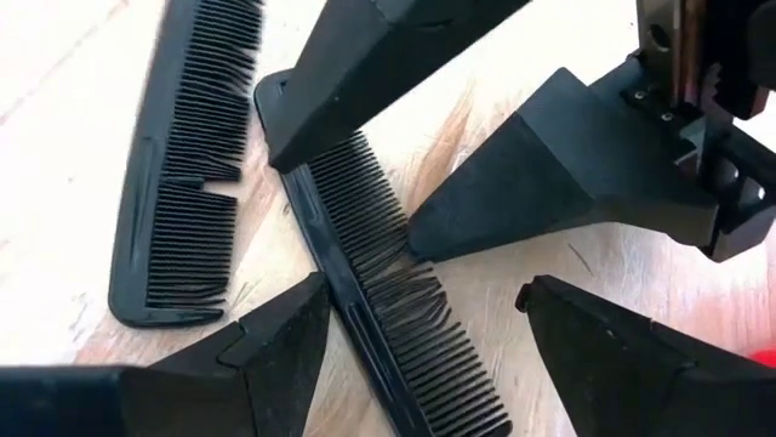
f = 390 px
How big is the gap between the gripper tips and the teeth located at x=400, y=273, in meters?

0.011 m.

